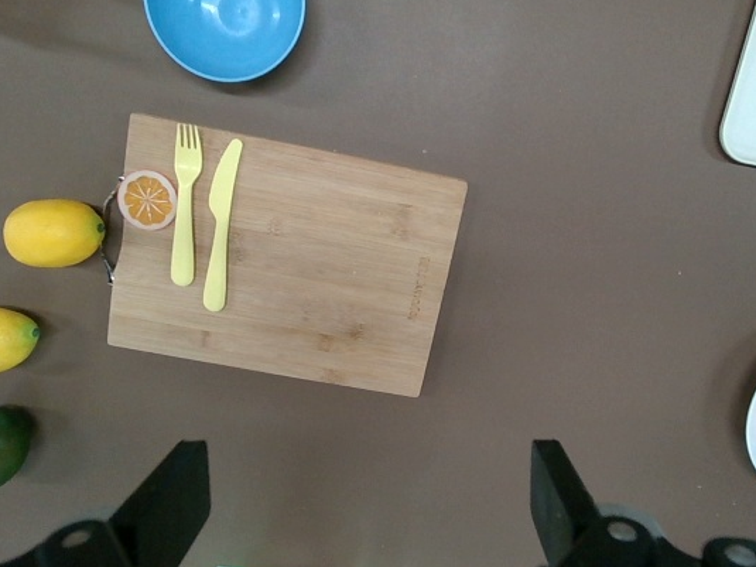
Query: How far laterally do the gripper fingers have to travel to be aligned with the orange near x=144, y=190?
Result: 242 mm to the left.
Query: How far laterally do the gripper fingers have to travel to be aligned with the cutting board near x=342, y=239?
Result: 54 mm to the left.
Query: Does the hand have to go higher or lower in its camera image to point at the cutting board near x=342, y=239?
Result: Up.
Query: The orange near x=144, y=190: how far in front of the fingers, along the direction the hand points?
Result: 369 mm.
Query: Robot self-check: advance 740 mm in gripper direction; still short of the cutting board near x=342, y=239?
Result: No.
